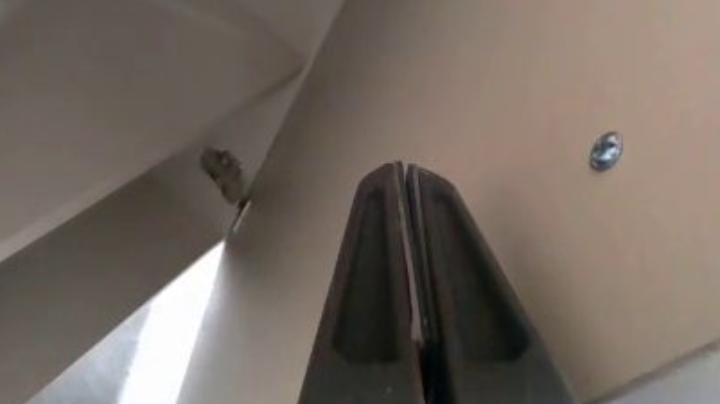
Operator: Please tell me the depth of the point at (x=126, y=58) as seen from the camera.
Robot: 15.3 inches.
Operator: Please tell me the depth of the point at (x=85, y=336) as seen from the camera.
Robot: 21.7 inches.
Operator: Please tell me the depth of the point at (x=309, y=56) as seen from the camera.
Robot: 18.7 inches.
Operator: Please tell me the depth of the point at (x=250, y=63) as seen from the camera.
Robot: 17.5 inches.
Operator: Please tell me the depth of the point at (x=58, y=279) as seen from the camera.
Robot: 22.4 inches.
